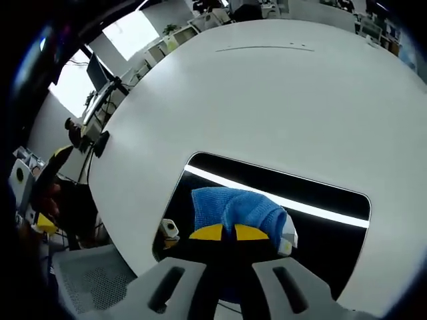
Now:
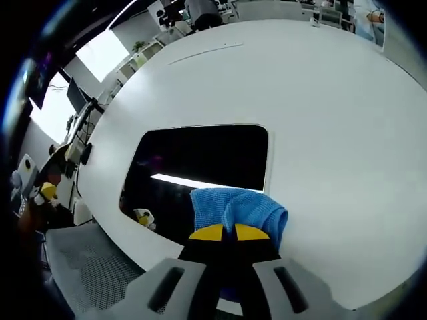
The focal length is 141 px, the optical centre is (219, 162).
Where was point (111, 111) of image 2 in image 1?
[135, 95]
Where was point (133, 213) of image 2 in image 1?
hidden
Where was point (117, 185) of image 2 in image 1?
[146, 218]
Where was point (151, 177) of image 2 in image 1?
hidden
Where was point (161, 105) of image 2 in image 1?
[218, 112]
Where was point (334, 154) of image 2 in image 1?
out of view
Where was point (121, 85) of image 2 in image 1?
[149, 66]
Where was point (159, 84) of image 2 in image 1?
[208, 76]
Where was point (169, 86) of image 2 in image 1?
[226, 83]
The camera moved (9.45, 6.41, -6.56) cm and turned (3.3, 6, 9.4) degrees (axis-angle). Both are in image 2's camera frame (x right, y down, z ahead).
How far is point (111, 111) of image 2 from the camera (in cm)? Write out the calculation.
Same point in image 1: (135, 95)
Lens distortion: too large to triangulate
Estimated depth ≈ 49.2 cm
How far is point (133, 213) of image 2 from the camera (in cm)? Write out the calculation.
Same point in image 1: hidden, so can't triangulate
Estimated depth ≈ 18.0 cm
